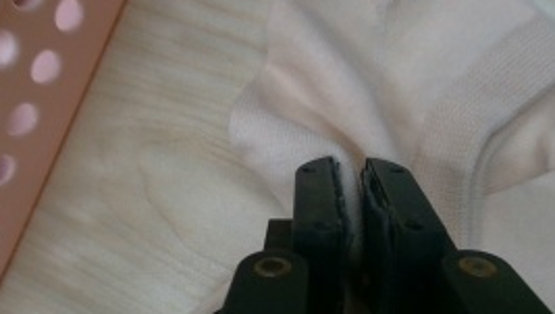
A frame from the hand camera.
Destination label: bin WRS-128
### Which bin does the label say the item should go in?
Bin WRS-128

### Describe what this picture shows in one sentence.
A black two-fingered gripper is over pale pink fabric on a light wood-grain surface, with part of a pink item with round holes at the left.

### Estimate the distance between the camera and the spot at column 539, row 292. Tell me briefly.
Around 94 mm.

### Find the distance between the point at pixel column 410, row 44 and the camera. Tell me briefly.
It's roughly 127 mm from the lens.

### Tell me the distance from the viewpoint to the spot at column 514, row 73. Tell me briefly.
120 mm from the camera.

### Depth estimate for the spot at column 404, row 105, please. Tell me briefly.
Roughly 117 mm from the viewpoint.

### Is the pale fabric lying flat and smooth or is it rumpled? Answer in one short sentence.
The fabric is rumpled, with visible folds.

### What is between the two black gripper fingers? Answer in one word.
Fabric

